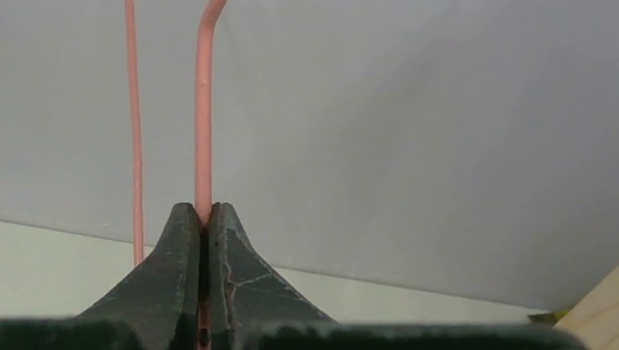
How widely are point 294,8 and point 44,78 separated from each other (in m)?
0.231

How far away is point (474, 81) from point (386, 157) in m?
0.105

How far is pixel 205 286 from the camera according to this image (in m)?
0.097

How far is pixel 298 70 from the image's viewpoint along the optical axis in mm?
484

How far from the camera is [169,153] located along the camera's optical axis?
54.9cm

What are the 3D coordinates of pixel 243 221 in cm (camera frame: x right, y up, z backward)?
(-7.3, -5.0, -61.7)

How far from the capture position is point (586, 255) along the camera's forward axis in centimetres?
64.7

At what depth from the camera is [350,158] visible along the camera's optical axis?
21.82 inches

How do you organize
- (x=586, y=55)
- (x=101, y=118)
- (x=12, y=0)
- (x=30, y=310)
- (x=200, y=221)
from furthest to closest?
(x=30, y=310)
(x=101, y=118)
(x=586, y=55)
(x=12, y=0)
(x=200, y=221)

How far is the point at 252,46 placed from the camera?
46.6cm

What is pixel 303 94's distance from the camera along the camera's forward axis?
0.500 m

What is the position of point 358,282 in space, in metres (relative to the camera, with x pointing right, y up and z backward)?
(0.052, -0.121, -0.681)

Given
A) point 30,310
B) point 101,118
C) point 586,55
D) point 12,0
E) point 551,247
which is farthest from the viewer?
point 551,247

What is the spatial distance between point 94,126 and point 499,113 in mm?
360

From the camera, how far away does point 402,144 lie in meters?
0.540

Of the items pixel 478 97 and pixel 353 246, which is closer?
pixel 478 97

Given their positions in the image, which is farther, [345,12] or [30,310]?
[30,310]

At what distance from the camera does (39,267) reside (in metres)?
0.594

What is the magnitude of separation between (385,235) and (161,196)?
9.35 inches

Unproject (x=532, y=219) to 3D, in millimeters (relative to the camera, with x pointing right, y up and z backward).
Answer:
(212, -42, -609)

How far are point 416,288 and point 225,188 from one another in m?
0.258

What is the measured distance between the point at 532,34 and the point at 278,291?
427 millimetres

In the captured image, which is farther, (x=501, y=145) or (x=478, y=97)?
(x=501, y=145)
